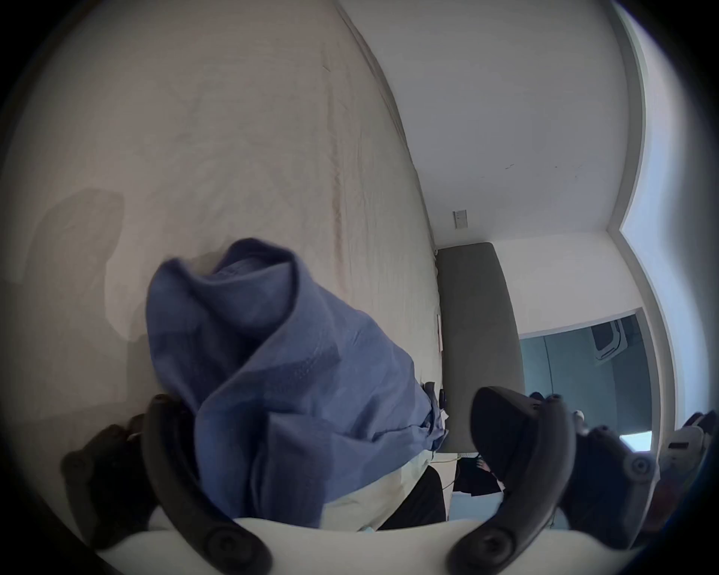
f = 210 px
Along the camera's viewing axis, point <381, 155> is 384 millimeters out.
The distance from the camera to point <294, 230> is 123 millimeters.
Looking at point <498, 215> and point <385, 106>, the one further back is point <498, 215>.
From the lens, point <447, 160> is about 1102 millimeters away.
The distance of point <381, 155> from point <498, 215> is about 1405 millimeters.
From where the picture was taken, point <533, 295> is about 1171 millimeters away.
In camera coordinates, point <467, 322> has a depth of 1236 millimeters.
